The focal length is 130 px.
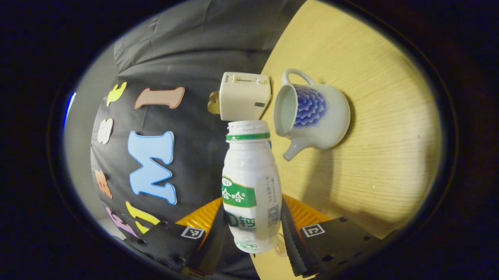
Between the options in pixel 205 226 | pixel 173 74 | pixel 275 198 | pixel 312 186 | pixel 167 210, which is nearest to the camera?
pixel 205 226

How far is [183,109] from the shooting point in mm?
550

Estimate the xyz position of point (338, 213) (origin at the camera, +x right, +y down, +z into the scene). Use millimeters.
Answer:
(112, 104, 101)

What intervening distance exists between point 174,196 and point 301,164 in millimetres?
584

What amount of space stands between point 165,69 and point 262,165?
3.039ft

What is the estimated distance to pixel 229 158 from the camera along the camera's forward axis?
10.2 centimetres

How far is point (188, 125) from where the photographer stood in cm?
54.1

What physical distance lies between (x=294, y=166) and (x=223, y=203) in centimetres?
18.4

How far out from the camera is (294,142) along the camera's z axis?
12.5 centimetres

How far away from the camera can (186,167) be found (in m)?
0.505

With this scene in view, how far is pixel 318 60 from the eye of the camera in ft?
0.523

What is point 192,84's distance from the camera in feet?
1.927

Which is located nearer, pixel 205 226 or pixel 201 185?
pixel 205 226

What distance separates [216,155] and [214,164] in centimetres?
4.8

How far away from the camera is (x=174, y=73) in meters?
0.582

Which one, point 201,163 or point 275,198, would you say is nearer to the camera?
point 275,198

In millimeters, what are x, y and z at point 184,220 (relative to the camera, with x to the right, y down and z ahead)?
(-57, 79, 78)
